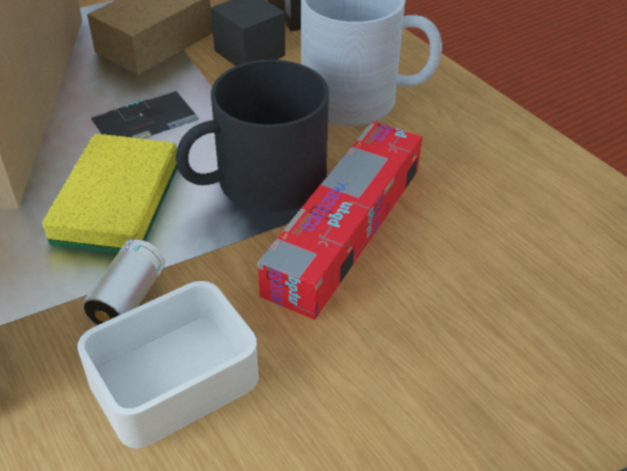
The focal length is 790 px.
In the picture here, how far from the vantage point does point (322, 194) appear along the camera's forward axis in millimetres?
598

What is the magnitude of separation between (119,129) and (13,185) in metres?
0.121

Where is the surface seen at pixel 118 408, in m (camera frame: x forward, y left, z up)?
(0.461, 0.115, -0.102)

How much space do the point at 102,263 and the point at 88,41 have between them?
0.328m

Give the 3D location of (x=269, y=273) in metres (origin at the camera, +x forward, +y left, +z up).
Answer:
(0.549, 0.030, -0.026)

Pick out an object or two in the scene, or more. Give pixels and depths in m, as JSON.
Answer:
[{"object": "mug", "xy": [264, 151], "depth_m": 0.595}, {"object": "tray", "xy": [167, 360], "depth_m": 0.528}]

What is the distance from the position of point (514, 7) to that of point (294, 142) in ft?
7.180

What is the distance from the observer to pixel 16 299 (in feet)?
1.865

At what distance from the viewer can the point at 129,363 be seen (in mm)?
526

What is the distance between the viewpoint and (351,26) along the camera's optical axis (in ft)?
2.144

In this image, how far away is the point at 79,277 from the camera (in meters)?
0.585

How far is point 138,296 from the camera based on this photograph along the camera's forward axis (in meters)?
0.547

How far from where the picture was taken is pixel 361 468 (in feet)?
1.564

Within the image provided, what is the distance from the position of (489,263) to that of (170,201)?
0.848ft

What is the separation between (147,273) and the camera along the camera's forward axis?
0.556 m
